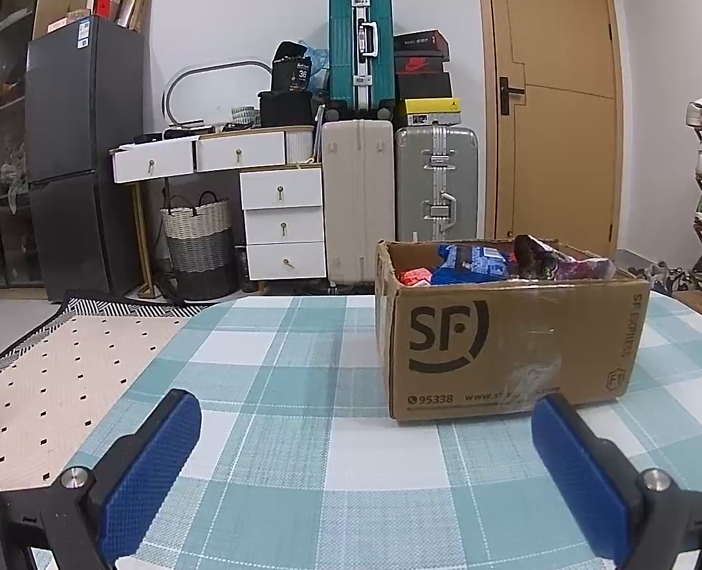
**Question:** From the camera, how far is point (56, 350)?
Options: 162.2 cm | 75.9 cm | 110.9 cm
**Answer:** 162.2 cm

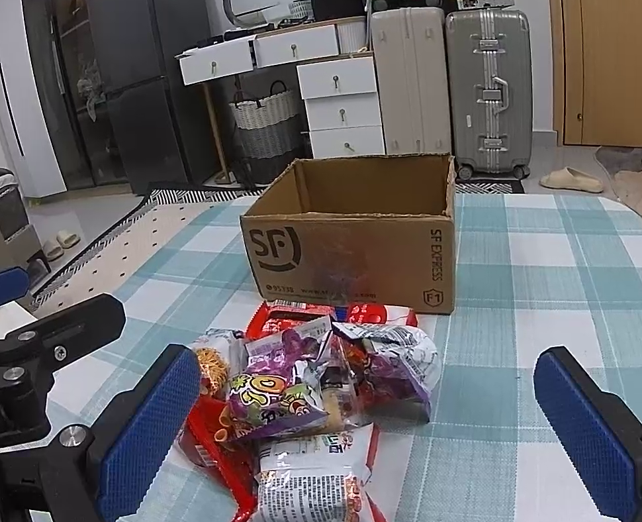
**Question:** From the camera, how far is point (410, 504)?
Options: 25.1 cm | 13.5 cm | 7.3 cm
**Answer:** 25.1 cm

